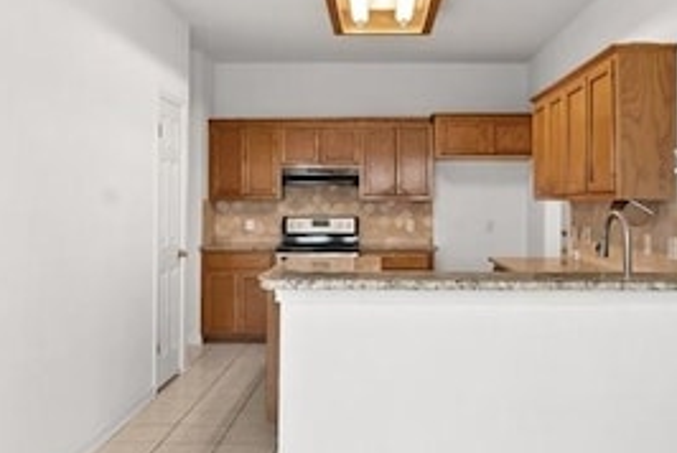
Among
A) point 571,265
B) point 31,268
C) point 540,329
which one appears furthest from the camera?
point 571,265

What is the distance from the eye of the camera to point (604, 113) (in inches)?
162

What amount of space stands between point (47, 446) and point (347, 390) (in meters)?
1.69

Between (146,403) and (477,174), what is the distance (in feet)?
12.9

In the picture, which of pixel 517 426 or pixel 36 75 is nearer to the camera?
pixel 517 426

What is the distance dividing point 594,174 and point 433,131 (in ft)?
10.3

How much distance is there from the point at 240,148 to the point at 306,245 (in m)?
1.09

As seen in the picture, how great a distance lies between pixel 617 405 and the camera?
8.53 ft

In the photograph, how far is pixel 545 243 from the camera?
6868 millimetres

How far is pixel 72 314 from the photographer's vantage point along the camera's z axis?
3.87 m

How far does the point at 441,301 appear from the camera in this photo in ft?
8.57

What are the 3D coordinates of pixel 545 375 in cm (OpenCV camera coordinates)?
(68, 48, 261)

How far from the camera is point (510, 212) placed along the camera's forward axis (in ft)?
25.0

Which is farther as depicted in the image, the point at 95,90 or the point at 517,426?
the point at 95,90

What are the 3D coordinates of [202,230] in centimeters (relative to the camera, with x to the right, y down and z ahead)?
(-124, 3, 738)

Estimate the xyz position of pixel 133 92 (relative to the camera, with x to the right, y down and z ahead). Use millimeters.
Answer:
(-1228, -806, 4826)

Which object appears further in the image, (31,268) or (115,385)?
(115,385)

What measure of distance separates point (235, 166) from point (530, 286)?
5.20m

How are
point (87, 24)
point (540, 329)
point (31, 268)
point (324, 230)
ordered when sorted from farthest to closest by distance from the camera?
1. point (324, 230)
2. point (87, 24)
3. point (31, 268)
4. point (540, 329)

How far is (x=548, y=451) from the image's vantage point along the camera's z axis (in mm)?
2608

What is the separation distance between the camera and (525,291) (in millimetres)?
2566

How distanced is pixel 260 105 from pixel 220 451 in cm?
419

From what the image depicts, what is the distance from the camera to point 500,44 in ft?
22.0
